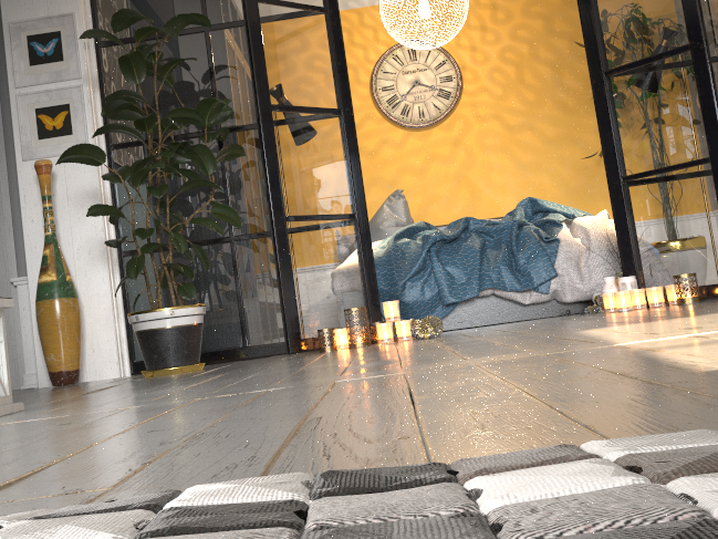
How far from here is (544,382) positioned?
153 centimetres

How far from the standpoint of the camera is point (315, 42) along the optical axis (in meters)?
5.03

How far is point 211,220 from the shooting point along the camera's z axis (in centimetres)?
452

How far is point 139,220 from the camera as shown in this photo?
5.15 metres

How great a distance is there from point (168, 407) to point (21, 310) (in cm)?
348

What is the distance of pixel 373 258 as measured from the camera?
5.10 m

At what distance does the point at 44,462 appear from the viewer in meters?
1.28

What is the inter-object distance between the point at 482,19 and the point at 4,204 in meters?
4.22

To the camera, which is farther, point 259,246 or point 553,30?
point 553,30

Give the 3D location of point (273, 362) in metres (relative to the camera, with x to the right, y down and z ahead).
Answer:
(-0.36, 0.39, 4.17)

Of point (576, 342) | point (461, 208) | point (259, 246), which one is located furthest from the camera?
point (461, 208)

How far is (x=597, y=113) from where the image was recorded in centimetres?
511

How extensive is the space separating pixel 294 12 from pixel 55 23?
1278mm

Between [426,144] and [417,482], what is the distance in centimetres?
724

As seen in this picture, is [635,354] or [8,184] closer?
[635,354]

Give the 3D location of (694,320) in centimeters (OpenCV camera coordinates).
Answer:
(98, 15, 292)

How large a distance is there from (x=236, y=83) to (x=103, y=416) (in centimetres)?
336

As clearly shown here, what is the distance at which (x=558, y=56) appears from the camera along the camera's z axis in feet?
25.6

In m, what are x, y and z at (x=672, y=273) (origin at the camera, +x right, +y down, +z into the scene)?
(1.54, 0.02, 4.89)

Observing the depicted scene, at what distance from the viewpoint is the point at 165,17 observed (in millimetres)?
5199

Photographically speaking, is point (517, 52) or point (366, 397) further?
point (517, 52)

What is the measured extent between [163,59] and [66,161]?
1146 mm

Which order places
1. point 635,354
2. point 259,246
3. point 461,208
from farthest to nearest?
point 461,208 > point 259,246 > point 635,354
